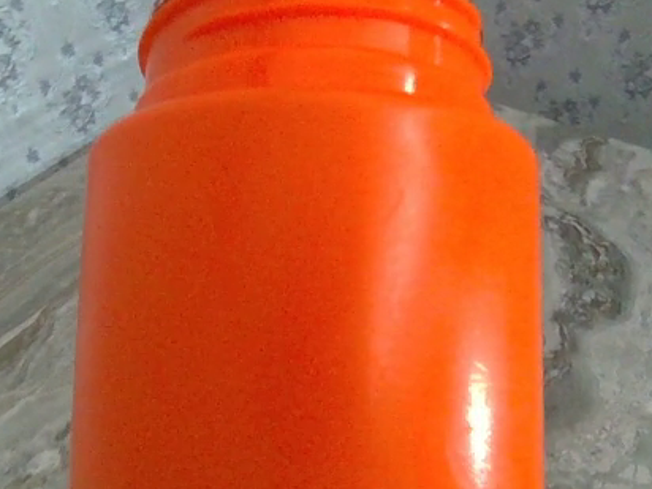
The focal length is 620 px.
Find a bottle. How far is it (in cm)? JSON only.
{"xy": [312, 303], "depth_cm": 5.2}
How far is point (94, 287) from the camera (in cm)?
6.2
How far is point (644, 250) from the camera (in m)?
0.438
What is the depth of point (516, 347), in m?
0.060
